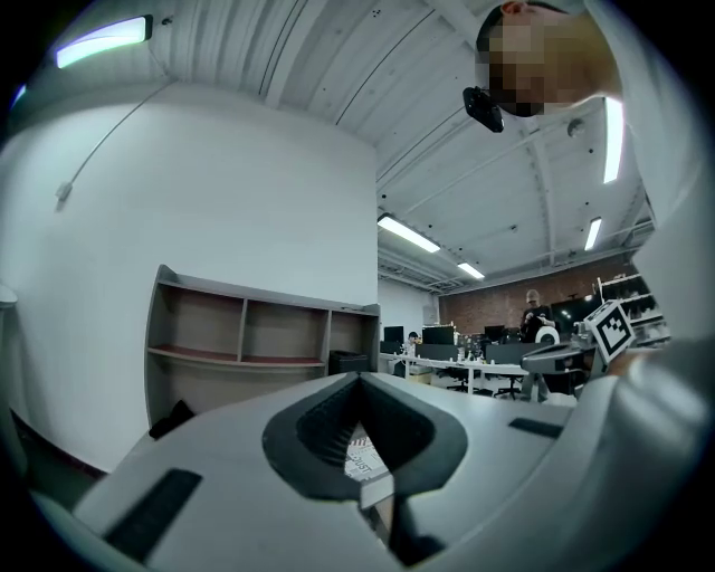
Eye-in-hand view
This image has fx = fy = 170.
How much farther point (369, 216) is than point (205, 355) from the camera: 65.1 centimeters.
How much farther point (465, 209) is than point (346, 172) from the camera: 103.7 centimeters.
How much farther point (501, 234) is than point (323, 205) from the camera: 153.1 centimeters.
